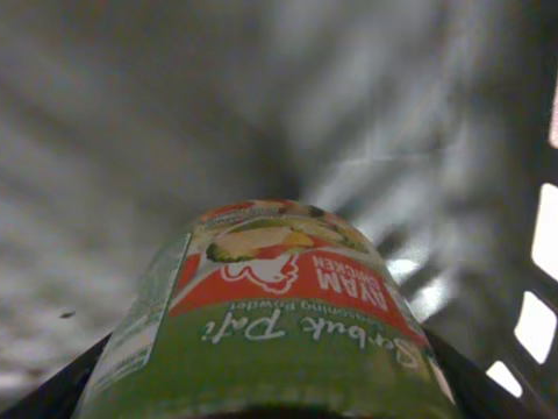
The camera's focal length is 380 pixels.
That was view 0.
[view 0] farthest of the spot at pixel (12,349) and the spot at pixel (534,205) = The spot at pixel (12,349)
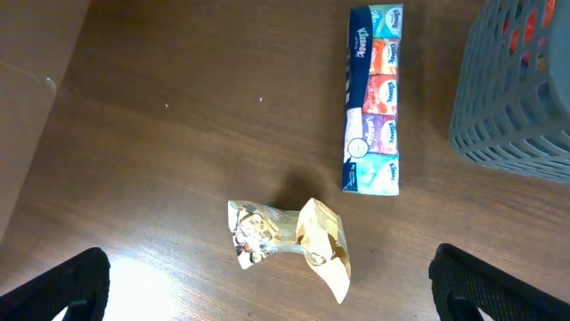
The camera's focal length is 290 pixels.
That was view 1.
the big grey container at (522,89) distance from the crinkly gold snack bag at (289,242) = 0.29 meters
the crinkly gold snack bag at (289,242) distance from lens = 0.38 meters
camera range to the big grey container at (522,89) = 0.22 meters
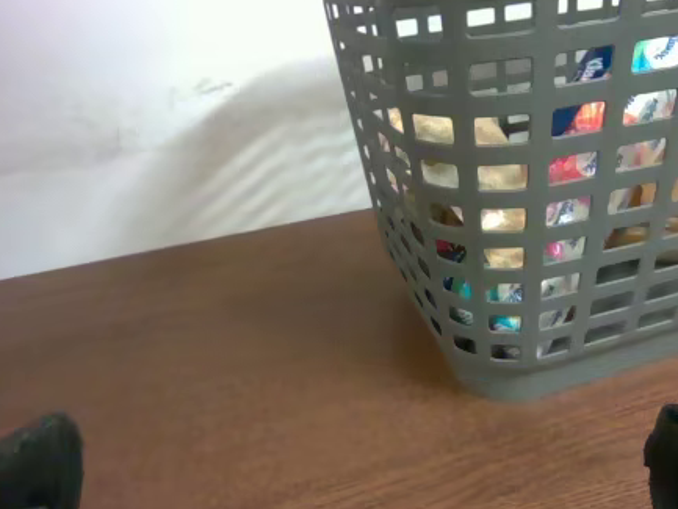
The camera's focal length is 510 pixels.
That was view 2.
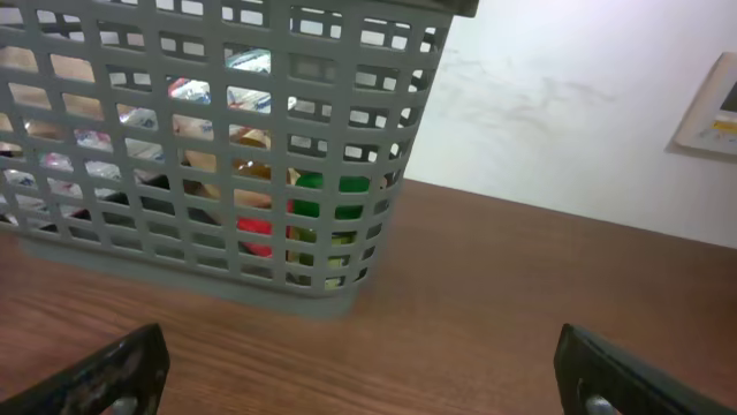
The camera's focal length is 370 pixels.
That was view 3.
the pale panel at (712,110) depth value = 0.50 meters
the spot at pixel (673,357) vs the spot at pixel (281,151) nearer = The spot at pixel (281,151)
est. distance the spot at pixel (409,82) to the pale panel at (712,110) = 0.53 meters
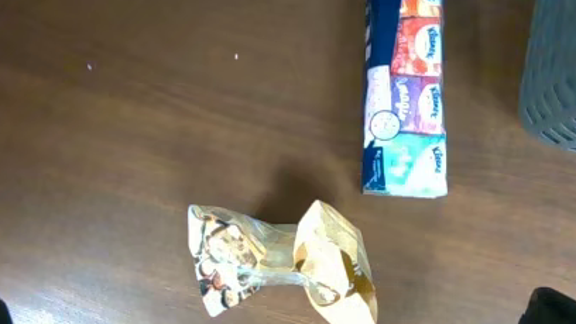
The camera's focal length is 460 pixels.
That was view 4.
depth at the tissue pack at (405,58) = 0.41 meters
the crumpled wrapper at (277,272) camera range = 0.39 meters
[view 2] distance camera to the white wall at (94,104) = 0.54 meters
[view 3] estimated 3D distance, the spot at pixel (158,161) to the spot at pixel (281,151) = 0.09 meters
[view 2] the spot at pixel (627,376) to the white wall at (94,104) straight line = 0.54 meters
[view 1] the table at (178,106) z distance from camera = 0.49 meters
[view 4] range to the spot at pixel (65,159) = 0.49 meters
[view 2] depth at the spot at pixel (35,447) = 0.09 meters
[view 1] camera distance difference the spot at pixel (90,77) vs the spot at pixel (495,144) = 0.24 meters
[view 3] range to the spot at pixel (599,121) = 0.54 meters
